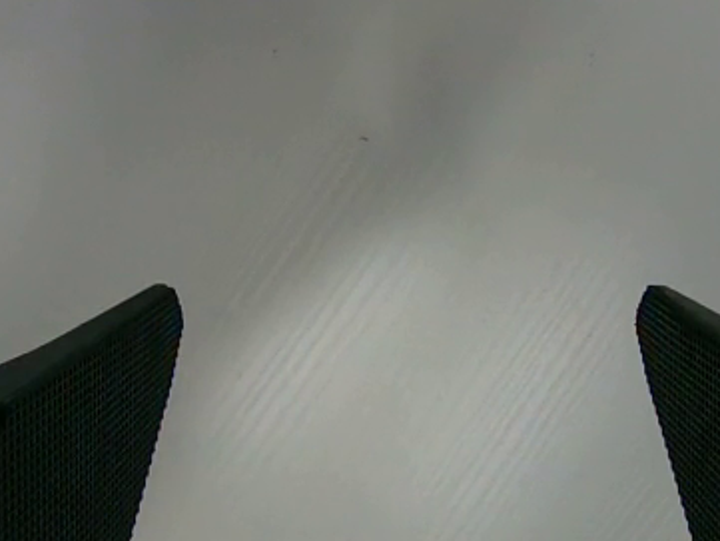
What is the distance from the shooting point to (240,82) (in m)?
0.256

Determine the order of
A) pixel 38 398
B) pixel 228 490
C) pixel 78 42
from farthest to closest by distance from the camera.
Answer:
pixel 228 490 > pixel 78 42 > pixel 38 398

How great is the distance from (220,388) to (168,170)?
0.079 meters

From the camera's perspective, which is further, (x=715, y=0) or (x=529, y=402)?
(x=529, y=402)

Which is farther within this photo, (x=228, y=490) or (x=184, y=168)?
(x=228, y=490)

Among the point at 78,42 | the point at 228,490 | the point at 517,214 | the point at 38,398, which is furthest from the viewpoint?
the point at 228,490

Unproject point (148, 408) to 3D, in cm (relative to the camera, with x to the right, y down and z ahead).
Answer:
(-3.7, 2.4, 14.2)

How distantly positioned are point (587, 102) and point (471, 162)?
0.045 m

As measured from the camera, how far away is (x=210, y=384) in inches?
11.16

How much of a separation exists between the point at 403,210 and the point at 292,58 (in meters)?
0.063

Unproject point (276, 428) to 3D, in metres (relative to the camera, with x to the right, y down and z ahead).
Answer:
(-0.030, 0.056, 0.289)

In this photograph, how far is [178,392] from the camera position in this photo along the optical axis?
284 mm

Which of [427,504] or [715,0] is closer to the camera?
[715,0]

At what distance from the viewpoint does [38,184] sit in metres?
0.262

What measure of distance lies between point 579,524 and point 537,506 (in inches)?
0.77

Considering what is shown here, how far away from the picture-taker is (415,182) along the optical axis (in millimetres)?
268

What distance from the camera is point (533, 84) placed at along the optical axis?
0.856ft

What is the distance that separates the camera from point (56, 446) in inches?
4.20

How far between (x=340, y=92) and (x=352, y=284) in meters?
0.066

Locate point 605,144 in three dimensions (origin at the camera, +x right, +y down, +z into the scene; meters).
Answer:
(0.086, -0.044, 0.268)

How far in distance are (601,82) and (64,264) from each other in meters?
0.192

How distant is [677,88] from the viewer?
26.4 cm

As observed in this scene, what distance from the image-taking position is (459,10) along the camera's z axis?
25.3 centimetres
